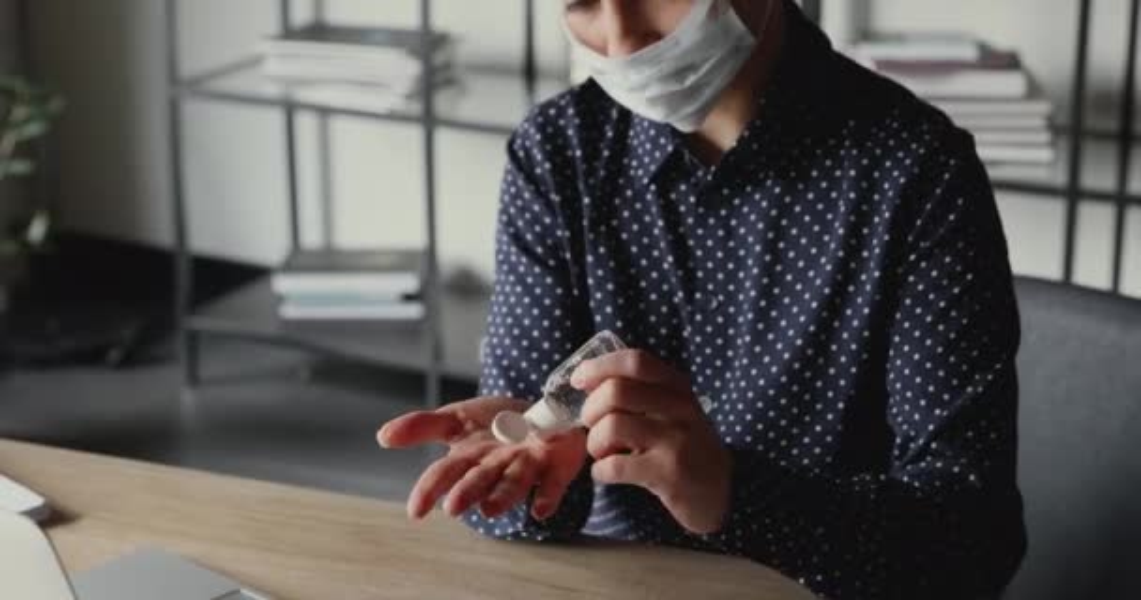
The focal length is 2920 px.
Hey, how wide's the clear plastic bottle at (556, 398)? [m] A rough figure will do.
Approximately 0.04 m.
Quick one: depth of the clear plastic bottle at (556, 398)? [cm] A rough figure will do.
Approximately 190 cm.
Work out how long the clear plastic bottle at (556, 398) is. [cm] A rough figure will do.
Approximately 10 cm.
